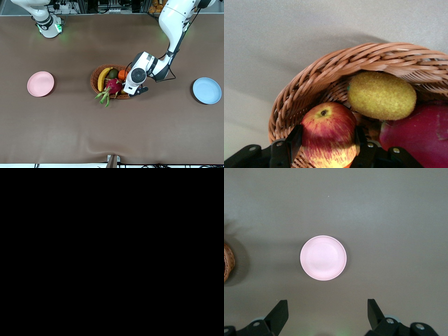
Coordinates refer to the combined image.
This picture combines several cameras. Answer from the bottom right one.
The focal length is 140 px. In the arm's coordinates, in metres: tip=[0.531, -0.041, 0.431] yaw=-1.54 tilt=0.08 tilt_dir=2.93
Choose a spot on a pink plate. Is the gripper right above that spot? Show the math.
Pink plate: at (323, 258)
Going straight down, the gripper lands at: (335, 247)
Gap right in the picture ≈ -0.054 m
Gap up in the picture ≈ -0.049 m
Picture right, in the arm's axes = (cos(yaw), sin(yaw)) = (cos(-1.54), sin(-1.54)) = (0.031, -1.000)
Picture up, in the arm's axes = (-sin(yaw), cos(yaw)) = (1.000, 0.031)
Move = gap right * picture right + gap up * picture up = -0.054 * (0.031, -1.000) + (-0.049) * (1.000, 0.031) = (-0.051, 0.052) m
Goal = tip + move = (0.531, -0.041) + (-0.051, 0.052) = (0.480, 0.011) m
Distance to move = sqrt((-0.051)^2 + 0.052^2) = 0.073 m
Lined up (within 0.02 m)? 0.073 >= 0.02, so no
